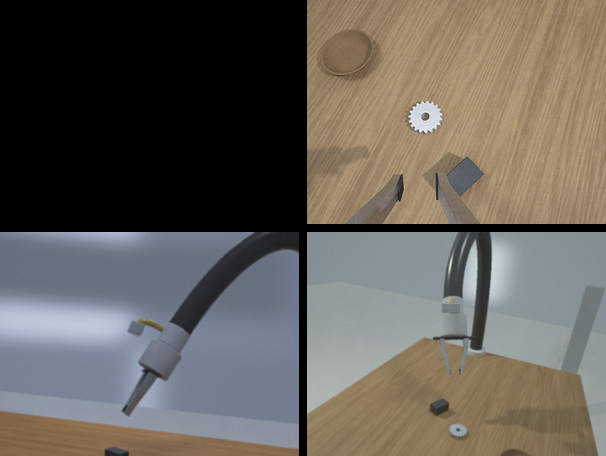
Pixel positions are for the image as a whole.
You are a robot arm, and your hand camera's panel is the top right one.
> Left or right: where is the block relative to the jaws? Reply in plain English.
To grasp the block, the jaws have to slide right.
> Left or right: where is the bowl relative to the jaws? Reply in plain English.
To grasp the bowl, the jaws have to slide left.
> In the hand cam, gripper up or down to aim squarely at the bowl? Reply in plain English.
Per the wrist feed, pointing the jaws at the bowl needs a move up.
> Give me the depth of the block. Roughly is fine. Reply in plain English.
In this image, the depth of the block is roughly 0.24 m.
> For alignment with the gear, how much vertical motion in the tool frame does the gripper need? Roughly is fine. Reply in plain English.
The up/down offset of the gear from the tool axis, in the gripper's frame, is 0.03 m up.
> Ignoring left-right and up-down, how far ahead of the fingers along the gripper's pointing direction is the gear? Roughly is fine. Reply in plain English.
The fingertips would draw even with the gear after a forward move of 0.14 m.
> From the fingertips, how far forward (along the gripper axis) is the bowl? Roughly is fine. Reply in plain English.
In the pointing direction, the distance still to close between the jaws and the bowl is 0.21 m.
